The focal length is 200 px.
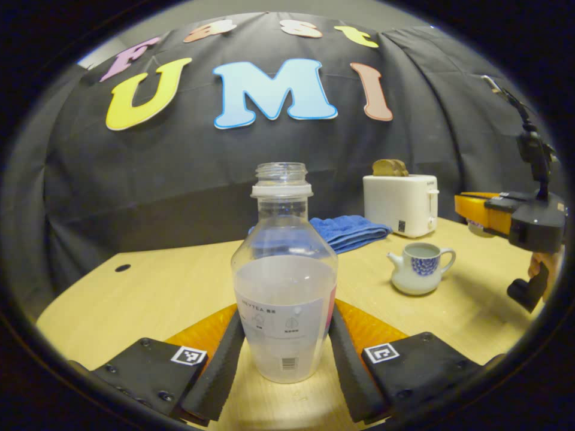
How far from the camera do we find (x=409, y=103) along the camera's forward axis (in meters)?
0.538

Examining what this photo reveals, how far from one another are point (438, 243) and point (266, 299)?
0.498 m

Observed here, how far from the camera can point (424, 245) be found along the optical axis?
24.4 cm

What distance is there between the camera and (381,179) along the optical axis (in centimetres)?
46.7

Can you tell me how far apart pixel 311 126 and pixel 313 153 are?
3.81 inches

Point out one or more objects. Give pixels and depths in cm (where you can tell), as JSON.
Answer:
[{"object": "uncapped clear water bottle", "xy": [283, 281]}, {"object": "wooden table", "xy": [167, 287], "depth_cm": 31.2}, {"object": "small white teapot", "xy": [421, 270], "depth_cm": 20.8}]

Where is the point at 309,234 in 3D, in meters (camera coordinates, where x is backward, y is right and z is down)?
(-0.101, 0.012, 0.012)

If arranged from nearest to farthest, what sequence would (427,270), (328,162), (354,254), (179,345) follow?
(179,345), (427,270), (354,254), (328,162)

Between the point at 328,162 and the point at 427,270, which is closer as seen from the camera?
the point at 427,270

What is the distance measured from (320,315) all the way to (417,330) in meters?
0.180

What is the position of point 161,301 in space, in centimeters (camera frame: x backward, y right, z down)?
(-26.0, -23.1, 17.7)

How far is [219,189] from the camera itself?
0.517m

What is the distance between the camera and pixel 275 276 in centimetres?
8.6

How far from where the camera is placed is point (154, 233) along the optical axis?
51.6 cm

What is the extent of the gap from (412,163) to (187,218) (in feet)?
2.679

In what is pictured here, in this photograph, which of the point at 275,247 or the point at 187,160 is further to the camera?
the point at 187,160

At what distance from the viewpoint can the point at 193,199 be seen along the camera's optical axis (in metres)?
0.512

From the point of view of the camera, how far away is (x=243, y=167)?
0.512 m
